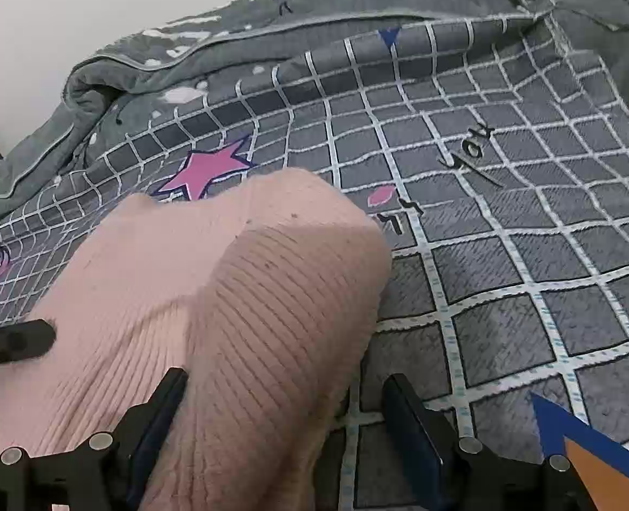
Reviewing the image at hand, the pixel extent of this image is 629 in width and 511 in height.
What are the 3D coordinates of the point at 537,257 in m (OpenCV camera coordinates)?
(0.109, -0.002, 0.136)

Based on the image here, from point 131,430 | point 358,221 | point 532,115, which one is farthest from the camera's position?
point 532,115

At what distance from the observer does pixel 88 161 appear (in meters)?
0.398

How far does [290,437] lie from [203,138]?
14.97 inches

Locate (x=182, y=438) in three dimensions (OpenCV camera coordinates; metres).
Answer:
(-0.034, 0.048, 0.073)

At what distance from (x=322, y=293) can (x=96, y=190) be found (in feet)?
1.471

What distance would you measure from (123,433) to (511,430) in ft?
0.384

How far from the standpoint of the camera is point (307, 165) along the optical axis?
26.6 cm

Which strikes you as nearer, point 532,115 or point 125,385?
point 125,385

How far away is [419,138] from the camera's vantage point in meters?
0.244

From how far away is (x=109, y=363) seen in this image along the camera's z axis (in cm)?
11.3

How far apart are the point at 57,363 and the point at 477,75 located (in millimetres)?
439

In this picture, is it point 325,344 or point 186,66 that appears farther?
point 186,66

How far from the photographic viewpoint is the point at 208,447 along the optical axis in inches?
2.79

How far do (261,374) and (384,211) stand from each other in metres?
0.136

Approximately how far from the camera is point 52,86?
2.175 feet

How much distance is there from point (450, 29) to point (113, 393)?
1.282 ft

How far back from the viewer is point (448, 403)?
0.100m

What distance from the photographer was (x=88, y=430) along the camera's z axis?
0.291 feet

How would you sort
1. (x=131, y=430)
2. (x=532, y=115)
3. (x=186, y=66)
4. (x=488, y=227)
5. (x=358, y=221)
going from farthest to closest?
(x=186, y=66) → (x=532, y=115) → (x=488, y=227) → (x=358, y=221) → (x=131, y=430)

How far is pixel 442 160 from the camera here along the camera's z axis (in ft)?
0.724

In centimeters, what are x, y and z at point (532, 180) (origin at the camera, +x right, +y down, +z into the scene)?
(14.4, -5.3, 18.3)
